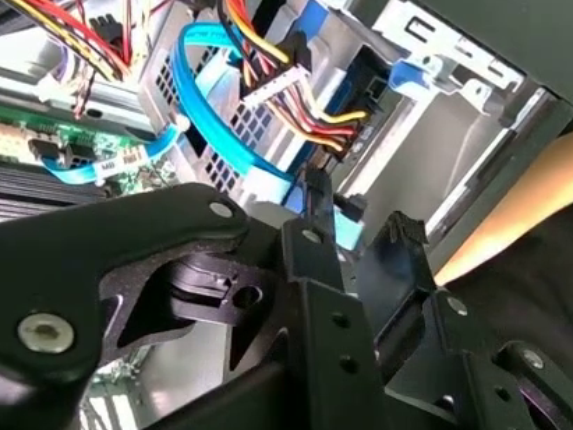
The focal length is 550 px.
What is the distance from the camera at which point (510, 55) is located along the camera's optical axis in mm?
195

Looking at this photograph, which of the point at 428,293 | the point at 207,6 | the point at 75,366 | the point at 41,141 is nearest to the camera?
the point at 75,366

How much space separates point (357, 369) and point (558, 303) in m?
0.795

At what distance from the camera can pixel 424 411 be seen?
8.6 centimetres

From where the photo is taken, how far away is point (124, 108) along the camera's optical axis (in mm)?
337

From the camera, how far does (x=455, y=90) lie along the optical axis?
0.220 metres

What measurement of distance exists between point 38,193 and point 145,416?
247 millimetres

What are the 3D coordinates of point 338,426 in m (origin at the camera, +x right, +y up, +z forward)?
(0.007, -0.027, 0.068)

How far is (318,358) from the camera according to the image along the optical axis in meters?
0.078

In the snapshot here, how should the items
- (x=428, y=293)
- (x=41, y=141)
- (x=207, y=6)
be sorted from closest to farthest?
(x=428, y=293), (x=207, y=6), (x=41, y=141)

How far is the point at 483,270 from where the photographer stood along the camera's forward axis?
864 millimetres

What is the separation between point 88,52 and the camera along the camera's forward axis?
0.228 m

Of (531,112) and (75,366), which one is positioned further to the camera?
(531,112)

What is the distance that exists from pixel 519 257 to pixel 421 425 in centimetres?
81.2

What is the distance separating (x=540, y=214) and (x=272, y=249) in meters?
0.579

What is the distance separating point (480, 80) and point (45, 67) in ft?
0.717

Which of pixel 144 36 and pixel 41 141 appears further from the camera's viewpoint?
pixel 41 141

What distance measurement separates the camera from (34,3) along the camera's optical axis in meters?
0.213

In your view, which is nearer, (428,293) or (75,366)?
(75,366)

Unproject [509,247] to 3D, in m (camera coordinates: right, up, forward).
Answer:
(0.348, -0.051, 0.836)

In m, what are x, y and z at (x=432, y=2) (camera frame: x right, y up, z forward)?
(0.044, 0.063, 0.165)

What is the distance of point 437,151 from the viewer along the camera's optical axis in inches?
10.71
